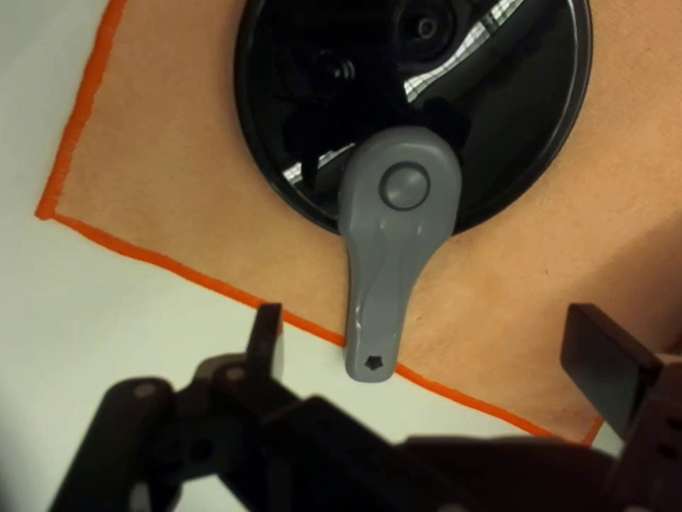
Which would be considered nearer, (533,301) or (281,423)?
(281,423)

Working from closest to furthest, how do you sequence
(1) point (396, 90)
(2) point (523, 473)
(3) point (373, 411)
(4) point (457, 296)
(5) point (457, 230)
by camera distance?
(2) point (523, 473) → (1) point (396, 90) → (5) point (457, 230) → (4) point (457, 296) → (3) point (373, 411)

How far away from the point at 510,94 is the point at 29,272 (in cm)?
19.9

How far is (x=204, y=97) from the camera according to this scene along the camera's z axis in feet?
0.600

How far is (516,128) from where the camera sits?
7.36 inches

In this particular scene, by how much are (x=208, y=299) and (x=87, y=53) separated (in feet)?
0.343

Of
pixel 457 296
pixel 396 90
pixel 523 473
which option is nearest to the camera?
pixel 523 473

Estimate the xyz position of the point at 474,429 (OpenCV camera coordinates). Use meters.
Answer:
(0.068, 0.090, 0.271)

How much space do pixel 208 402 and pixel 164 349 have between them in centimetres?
13.3

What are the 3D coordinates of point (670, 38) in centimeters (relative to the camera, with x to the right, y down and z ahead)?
(11.5, -7.6, 18.7)

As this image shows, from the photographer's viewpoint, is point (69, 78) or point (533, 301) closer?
point (69, 78)

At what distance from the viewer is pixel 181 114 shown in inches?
7.28

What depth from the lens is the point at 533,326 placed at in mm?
240

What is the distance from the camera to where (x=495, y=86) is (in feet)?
0.590

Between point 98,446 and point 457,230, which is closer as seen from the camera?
point 98,446

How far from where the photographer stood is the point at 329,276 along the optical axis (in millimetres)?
221

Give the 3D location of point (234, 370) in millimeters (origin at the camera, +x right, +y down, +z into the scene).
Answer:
(-24, 25, 115)

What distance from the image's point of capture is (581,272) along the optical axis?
22.9 cm

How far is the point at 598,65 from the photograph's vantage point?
0.189 meters

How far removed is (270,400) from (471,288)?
143 mm

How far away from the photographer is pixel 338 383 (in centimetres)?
25.0

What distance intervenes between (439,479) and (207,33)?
156 millimetres

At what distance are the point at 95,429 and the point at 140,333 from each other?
0.139 m
